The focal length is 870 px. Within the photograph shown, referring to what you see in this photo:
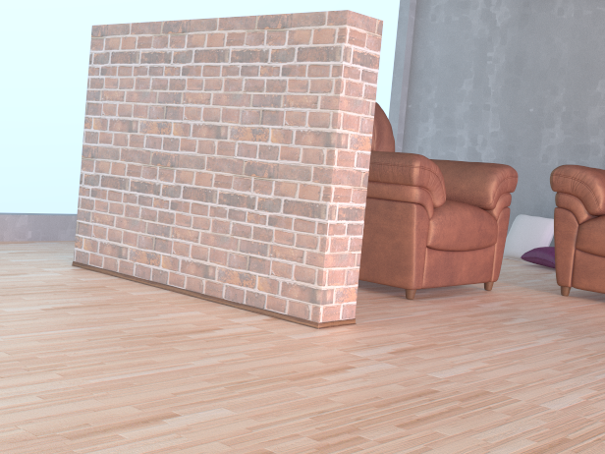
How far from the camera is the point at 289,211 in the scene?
9.85ft

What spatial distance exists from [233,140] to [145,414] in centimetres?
155

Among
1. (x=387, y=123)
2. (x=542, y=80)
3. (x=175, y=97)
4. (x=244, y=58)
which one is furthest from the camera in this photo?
(x=542, y=80)

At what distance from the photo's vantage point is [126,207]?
11.8 feet

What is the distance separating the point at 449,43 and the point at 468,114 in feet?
1.95

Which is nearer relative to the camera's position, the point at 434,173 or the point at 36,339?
the point at 36,339

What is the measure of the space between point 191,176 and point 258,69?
0.51 metres

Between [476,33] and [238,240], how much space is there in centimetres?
410

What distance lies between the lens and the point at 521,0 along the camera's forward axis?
6.40 metres

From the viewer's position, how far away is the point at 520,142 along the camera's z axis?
21.0 ft

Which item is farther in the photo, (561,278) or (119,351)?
(561,278)

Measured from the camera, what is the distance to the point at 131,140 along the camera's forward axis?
3567 millimetres

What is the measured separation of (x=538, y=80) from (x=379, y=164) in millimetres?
3039

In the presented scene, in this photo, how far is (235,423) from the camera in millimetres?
1809

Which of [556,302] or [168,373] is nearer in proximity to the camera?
[168,373]

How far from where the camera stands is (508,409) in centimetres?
213

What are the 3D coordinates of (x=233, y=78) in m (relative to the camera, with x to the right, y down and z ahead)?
(-0.25, -0.55, 3.18)

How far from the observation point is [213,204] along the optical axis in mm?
3246

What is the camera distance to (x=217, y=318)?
2919 mm

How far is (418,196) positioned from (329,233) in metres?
0.87

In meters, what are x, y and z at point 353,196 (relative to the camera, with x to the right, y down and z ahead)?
(0.17, -0.11, 2.98)

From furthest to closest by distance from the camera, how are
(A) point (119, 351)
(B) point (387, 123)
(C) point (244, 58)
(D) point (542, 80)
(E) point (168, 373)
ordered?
(D) point (542, 80) > (B) point (387, 123) > (C) point (244, 58) > (A) point (119, 351) > (E) point (168, 373)

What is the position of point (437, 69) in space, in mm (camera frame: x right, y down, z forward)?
(1062, -1242, 6863)
